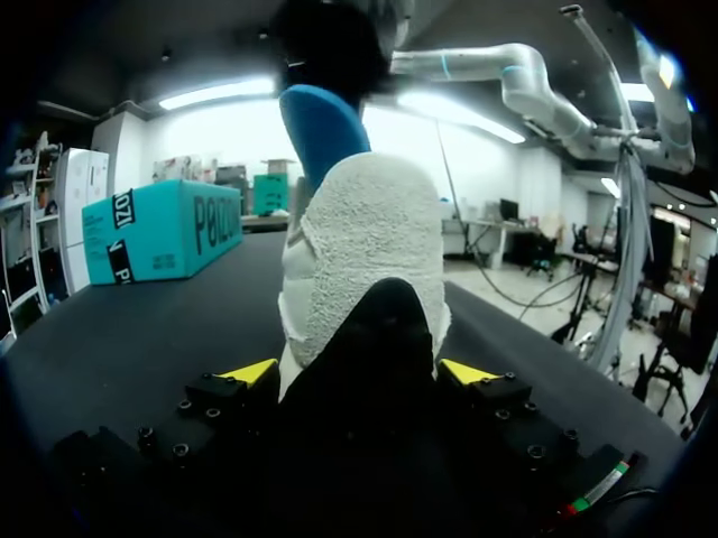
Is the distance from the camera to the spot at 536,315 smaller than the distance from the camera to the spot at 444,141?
yes

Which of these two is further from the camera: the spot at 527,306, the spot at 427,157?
spot at 427,157

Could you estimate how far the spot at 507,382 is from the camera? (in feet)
0.2

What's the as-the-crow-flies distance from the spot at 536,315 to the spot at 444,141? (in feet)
9.6

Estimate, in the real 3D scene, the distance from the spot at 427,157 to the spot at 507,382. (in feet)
12.3

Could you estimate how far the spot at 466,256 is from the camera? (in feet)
12.5

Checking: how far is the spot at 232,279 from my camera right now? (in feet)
1.0

